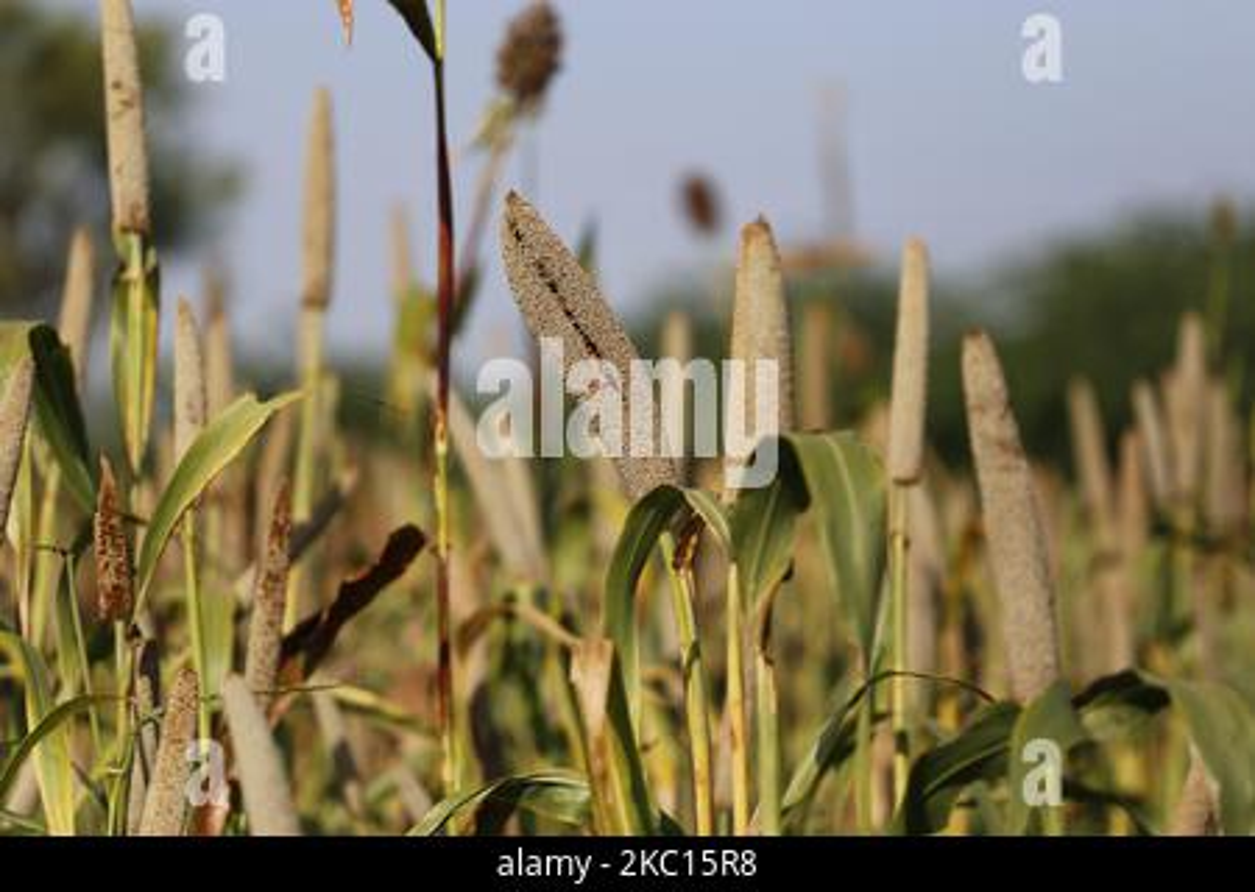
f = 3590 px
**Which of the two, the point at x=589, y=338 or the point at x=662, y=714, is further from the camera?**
That would be the point at x=662, y=714.

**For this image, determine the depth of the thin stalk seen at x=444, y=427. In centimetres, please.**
It's roughly 223 centimetres from the lens.

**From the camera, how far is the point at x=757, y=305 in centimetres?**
It's roughly 221 centimetres from the lens.

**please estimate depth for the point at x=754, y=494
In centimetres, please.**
Around 219 centimetres.

